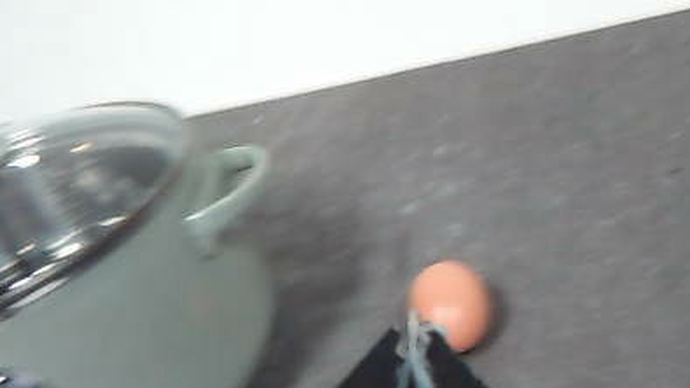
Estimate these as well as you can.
- Along the tool's pointing axis, how far past the tip is the egg?
[A] 109 centimetres
[B] 66 centimetres
[C] 40 centimetres
[D] 25 centimetres
- [D] 25 centimetres
- What distance along the pointing axis separates the jaws from the pot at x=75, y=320?
[A] 18 centimetres
[B] 7 centimetres
[C] 11 centimetres
- [A] 18 centimetres
- How far apart sideways are the gripper tips and the egg, and in what direction? (in cm) Round it.
- Right 2 centimetres
